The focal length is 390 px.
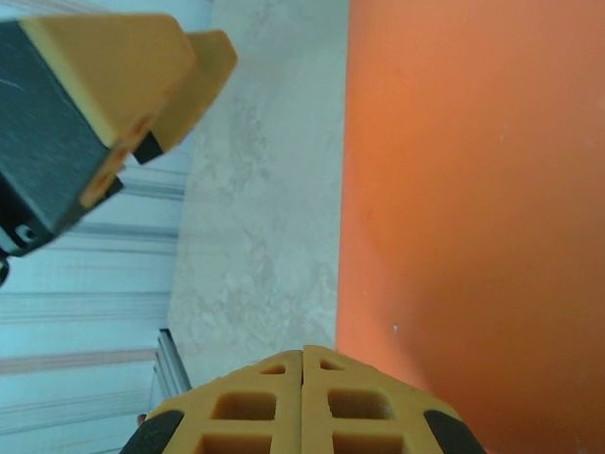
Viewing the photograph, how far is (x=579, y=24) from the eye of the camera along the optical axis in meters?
0.07

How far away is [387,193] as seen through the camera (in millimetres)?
113

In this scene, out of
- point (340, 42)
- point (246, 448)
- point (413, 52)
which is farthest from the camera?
point (340, 42)

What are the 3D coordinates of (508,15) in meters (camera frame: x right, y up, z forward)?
(0.045, 0.046, 0.084)

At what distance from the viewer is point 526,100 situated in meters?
0.08

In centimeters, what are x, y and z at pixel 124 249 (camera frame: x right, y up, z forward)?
(-28.6, -3.5, 61.8)

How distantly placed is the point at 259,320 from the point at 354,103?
255 mm

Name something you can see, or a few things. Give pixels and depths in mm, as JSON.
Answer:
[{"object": "paper", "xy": [482, 219], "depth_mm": 86}]

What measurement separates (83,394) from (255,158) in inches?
22.03

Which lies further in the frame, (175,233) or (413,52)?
(175,233)

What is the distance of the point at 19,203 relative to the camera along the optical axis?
0.12 m

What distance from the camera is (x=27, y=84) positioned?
0.10 metres

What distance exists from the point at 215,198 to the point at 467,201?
41.1 centimetres

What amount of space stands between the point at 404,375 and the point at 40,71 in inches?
4.83

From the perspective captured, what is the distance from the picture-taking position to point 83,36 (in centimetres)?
9.9

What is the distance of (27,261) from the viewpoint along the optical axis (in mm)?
563

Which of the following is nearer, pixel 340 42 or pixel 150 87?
pixel 150 87

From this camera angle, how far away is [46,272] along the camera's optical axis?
1.895 feet
